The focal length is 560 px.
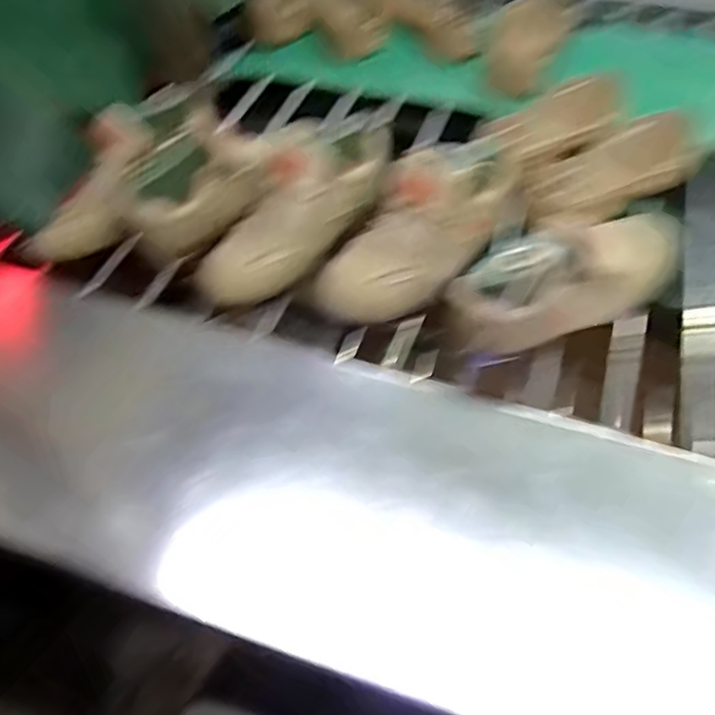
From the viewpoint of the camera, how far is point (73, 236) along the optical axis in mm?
617

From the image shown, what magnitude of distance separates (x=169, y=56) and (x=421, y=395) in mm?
589

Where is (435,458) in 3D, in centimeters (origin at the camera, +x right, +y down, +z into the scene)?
(6.7, 8.6, 47.9)

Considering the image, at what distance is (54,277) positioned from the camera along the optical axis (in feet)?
2.06

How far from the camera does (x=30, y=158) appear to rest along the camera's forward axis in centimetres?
58.9

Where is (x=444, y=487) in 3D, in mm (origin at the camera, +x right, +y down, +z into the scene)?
(74, 110, 475)

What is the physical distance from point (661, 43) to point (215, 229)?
0.75m

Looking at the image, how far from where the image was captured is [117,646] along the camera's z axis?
3.291 ft

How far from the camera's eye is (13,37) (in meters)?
0.57

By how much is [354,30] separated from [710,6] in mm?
568

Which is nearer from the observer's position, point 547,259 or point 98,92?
point 547,259

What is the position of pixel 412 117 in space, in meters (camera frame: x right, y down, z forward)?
(0.079, -0.344, 0.806)

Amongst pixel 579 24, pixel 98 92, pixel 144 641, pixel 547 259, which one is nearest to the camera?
pixel 547 259

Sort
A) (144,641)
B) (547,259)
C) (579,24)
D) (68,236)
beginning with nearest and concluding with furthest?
(547,259)
(68,236)
(579,24)
(144,641)

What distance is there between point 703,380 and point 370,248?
0.34 meters

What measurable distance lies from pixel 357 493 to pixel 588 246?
0.30 m

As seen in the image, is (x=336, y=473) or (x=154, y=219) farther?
(x=154, y=219)

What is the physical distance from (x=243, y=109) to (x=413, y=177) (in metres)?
0.37

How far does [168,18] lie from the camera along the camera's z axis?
28.05 inches

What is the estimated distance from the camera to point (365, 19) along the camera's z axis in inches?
34.12

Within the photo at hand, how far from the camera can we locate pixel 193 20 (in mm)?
751

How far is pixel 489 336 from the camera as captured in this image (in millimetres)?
509

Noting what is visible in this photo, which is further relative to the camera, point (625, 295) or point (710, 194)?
point (710, 194)
